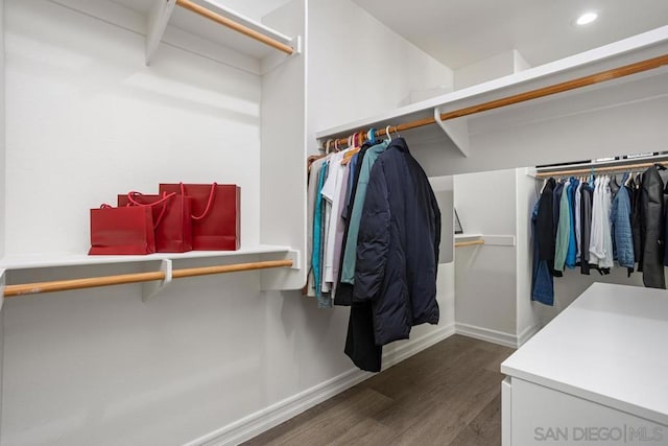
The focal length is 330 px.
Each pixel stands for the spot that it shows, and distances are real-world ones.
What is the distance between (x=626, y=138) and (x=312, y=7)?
71.1 inches

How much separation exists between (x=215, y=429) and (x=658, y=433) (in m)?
1.65

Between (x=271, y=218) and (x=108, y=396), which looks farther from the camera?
(x=271, y=218)

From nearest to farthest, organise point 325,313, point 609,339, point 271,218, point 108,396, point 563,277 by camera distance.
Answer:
point 609,339, point 108,396, point 271,218, point 325,313, point 563,277

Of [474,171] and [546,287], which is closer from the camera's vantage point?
[474,171]

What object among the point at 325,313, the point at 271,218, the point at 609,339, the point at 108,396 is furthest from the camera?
the point at 325,313

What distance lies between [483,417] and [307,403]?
102cm

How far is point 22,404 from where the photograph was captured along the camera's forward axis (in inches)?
44.3

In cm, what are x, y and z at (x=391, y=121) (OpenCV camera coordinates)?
(30, -53, 172)

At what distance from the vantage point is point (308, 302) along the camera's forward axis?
2.01 m

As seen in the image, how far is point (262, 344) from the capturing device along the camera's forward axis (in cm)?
178

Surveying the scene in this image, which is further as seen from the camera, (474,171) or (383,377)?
(383,377)

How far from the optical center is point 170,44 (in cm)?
147

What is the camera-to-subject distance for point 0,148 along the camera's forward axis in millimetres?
1040

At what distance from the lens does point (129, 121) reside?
138cm

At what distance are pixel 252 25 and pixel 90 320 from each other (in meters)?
1.37

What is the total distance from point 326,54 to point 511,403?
81.1 inches

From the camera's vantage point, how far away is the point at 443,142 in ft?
6.32

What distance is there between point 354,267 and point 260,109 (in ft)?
3.29

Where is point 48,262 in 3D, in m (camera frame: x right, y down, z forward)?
(-0.82, 0.11, 0.95)

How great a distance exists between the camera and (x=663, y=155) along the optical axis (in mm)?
1707

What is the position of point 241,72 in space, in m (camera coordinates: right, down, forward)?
(-0.48, -0.78, 1.71)

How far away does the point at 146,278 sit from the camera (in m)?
1.12
